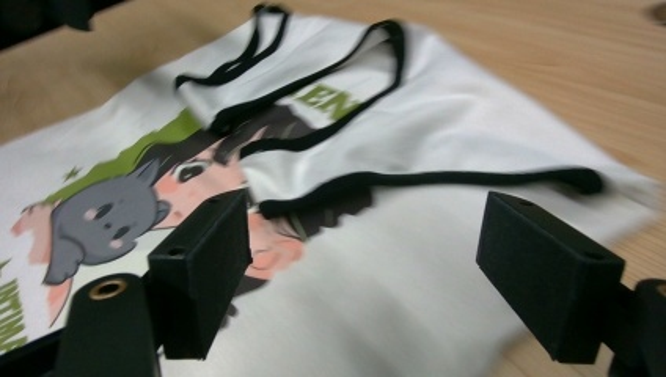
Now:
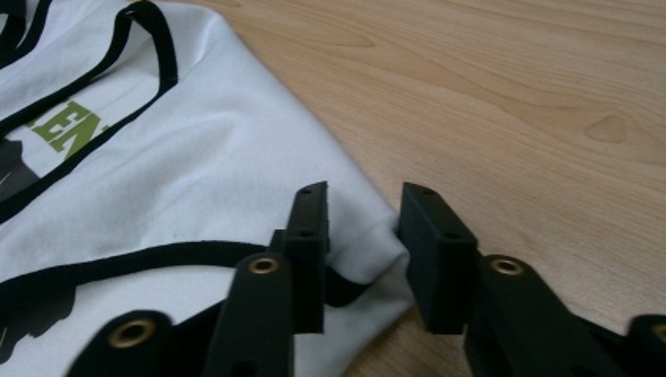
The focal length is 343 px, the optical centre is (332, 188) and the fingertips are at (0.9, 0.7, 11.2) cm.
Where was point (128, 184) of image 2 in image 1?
[404, 131]
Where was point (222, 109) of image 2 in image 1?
[462, 92]
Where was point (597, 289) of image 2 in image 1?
out of view
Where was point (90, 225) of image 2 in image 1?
[386, 151]
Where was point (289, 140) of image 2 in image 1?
[521, 114]
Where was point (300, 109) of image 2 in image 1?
[522, 97]
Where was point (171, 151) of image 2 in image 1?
[432, 114]
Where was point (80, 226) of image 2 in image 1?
[381, 151]
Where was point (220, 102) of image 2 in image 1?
[460, 88]
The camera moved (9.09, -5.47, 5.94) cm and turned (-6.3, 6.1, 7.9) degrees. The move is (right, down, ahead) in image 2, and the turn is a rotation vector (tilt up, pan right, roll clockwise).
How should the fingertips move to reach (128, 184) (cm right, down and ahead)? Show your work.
In image 1: (404, 131)
Lens distortion: small
With the camera's turn undone = (404, 131) rotated by (6.3, -6.1, -7.9) degrees = (357, 86)
Parallax in x = 357 - 128 = 229 px
Pixels from centre = 357 - 332 = 25 px
Depth = (focal length · move right - pixels from centre · move ahead) / parallax = (343 · 9.09 - 25 · 5.94) / 229 = (3117.87 - 148.5) / 229 = 2969.37 / 229 = 13.0 cm
Right of the camera = (x - centre x) · depth / focal length = (128 - 332) · 13.0 / 343 = -7.7 cm
Down from the camera = (y - centre y) · depth / focal length = (184 - 188) · 13.0 / 343 = -0.2 cm
From the fingertips = (right, down, depth) - fingertips = (-7.7, -0.2, 13.0) - (0.9, 0.7, 11.2) = (-8.6, -0.9, 1.8) cm
Between the fingers? no
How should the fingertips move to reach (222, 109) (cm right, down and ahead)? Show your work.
In image 1: (462, 92)
Lens distortion: small
With the camera's turn undone = (462, 92) rotated by (6.3, -6.1, -7.9) degrees = (409, 39)
Parallax in x = 409 - 222 = 187 px
Pixels from centre = 409 - 332 = 77 px
Depth = (focal length · move right - pixels from centre · move ahead) / parallax = (343 · 9.09 - 77 · 5.94) / 187 = (3117.87 - 457.38) / 187 = 2660.49 / 187 = 14.2 cm
Right of the camera = (x - centre x) · depth / focal length = (222 - 332) · 14.2 / 343 = -4.6 cm
Down from the camera = (y - centre y) · depth / focal length = (109 - 188) · 14.2 / 343 = -3.3 cm
From the fingertips = (right, down, depth) - fingertips = (-4.6, -3.3, 14.2) - (0.9, 0.7, 11.2) = (-5.5, -4.0, 3.0) cm
Between the fingers? no
